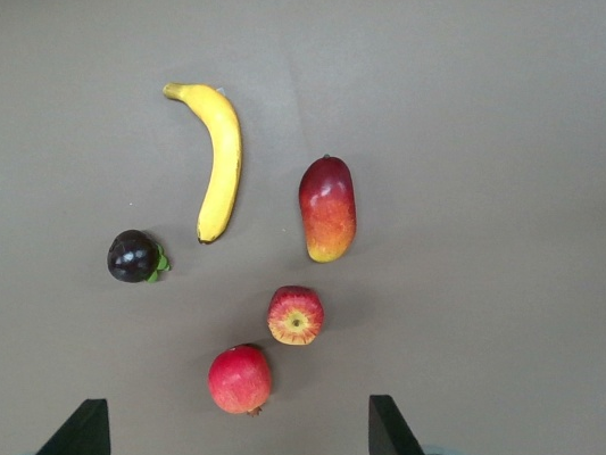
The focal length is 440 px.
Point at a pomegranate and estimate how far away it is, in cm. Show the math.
Pixel: (239, 377)
Edge pixels: (235, 413), (244, 344)
Span in pixels = sqrt((244 - 235)^2 + (413 - 344)^2) = 70 px
Physical span: about 8.0 cm
Distance from the camera = focal length * physical span / span in pixels = 440 * 8.0 / 70 = 50.3 cm
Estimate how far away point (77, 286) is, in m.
0.57
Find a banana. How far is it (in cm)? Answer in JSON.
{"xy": [212, 107], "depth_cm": 49.7}
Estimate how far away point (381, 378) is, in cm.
57.7
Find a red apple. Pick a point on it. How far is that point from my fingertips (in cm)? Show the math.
Where the fingertips would meet: pixel (241, 407), depth: about 16.4 cm
Red apple: pixel (295, 308), depth: about 49.7 cm
Ahead = object depth - fingertip depth = 49.7 - 16.4 = 33.3 cm
Right of the fingertips: about 3.9 cm
Down from the fingertips: about 1.5 cm
Distance = sqrt(ahead^2 + right^2 + down^2) = sqrt(33.3^2 + 3.9^2 + 1.5^2) = 33.6 cm
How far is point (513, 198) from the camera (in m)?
0.53
